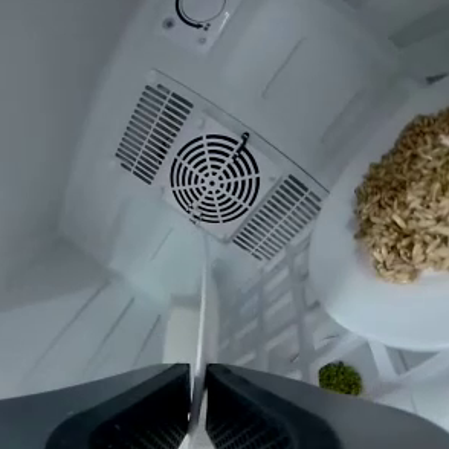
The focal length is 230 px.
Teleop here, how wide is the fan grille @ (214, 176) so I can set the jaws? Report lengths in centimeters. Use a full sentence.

The true width of the fan grille @ (214, 176) is 8.0 cm.

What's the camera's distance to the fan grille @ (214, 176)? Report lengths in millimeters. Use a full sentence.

The camera is separated from the fan grille @ (214, 176) by 194 mm.

